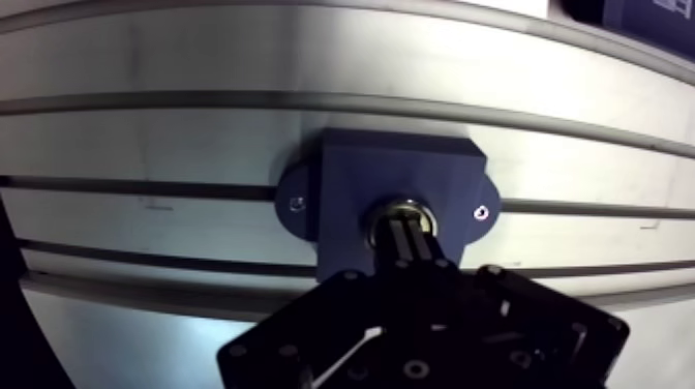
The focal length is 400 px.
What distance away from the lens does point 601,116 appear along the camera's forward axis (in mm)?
184

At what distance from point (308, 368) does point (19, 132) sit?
217mm

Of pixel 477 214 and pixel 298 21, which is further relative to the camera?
pixel 477 214

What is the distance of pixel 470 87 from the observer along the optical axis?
0.178m

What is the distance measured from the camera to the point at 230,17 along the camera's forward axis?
162 mm

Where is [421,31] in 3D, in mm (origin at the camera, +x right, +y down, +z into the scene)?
(40, -76, 166)

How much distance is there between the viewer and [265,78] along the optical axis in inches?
6.92

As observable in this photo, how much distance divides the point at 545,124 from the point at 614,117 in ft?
0.157

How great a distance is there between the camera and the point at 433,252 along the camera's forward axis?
15.0 centimetres

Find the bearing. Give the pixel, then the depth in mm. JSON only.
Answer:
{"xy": [396, 205], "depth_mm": 177}

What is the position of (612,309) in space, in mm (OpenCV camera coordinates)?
(219, 87, 245)

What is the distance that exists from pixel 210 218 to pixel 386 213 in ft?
0.321

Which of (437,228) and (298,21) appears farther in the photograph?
(437,228)

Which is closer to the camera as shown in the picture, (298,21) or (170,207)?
(298,21)

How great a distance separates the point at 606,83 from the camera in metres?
0.175

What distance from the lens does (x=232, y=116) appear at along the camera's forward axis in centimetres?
18.4

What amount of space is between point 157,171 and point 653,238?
0.340m

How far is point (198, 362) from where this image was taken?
253 millimetres
